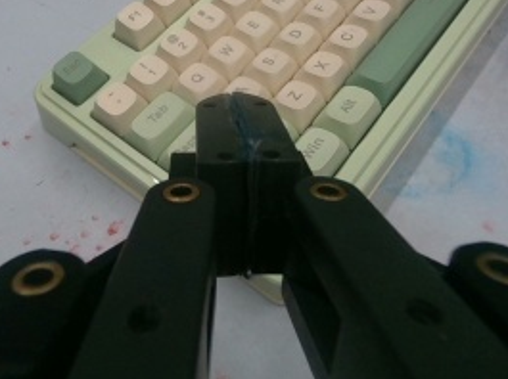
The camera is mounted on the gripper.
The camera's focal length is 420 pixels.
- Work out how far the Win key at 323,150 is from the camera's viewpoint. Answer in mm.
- Estimated at 146 mm.
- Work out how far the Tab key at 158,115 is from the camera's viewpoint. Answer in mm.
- Estimated at 162 mm.
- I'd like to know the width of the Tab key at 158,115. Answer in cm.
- About 1.6 cm, judging by the image.
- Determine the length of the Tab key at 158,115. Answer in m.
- Somewhere around 0.026 m.
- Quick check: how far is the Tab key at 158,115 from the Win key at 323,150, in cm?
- roughly 6.3 cm
